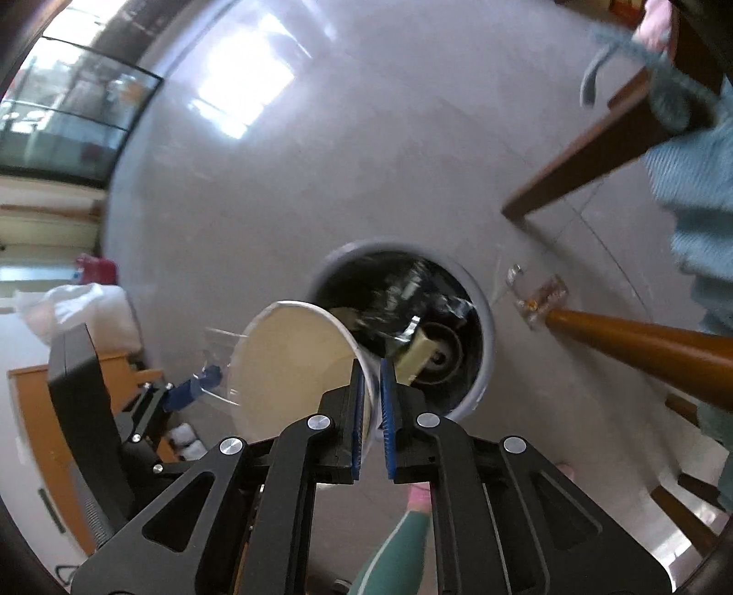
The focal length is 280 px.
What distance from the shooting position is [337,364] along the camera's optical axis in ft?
0.467

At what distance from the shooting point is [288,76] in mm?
604

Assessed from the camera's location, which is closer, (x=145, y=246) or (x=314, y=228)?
(x=314, y=228)

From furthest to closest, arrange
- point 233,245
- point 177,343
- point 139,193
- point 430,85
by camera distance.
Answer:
point 139,193 > point 177,343 > point 233,245 > point 430,85

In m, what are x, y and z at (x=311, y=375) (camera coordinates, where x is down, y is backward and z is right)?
(0.041, -0.144, -0.031)

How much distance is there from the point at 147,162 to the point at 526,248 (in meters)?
1.527

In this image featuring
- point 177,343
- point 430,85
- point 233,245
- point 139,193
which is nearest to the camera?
point 430,85

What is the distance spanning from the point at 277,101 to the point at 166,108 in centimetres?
90.8

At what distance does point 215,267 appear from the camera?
2.258 feet

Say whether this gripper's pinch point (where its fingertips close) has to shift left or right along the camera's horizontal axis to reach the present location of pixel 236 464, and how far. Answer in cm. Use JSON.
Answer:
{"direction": "left", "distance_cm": 3.5}

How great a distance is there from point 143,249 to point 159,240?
0.169 meters

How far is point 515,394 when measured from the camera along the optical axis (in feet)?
1.454

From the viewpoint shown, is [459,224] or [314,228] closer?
[459,224]

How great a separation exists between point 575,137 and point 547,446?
0.616 meters

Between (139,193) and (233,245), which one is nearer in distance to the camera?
(233,245)

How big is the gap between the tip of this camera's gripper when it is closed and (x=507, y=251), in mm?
414

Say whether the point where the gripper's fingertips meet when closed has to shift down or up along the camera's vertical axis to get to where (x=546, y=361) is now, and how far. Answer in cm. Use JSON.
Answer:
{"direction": "down", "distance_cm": 7.5}

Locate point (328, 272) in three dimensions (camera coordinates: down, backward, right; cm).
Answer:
(-2.7, -28.5, -4.3)

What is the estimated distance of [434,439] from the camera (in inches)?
2.76

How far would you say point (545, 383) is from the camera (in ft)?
1.389

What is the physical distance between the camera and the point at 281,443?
0.064m

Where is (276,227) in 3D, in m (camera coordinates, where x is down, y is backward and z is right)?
(-0.164, -0.609, -0.216)

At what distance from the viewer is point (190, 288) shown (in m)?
0.738

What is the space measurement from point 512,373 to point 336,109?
2.218 ft

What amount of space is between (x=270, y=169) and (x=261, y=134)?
0.442 feet

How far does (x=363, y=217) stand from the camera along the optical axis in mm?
535

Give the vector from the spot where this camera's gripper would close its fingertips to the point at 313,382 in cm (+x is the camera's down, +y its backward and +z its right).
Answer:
(0.9, -1.5, -3.1)
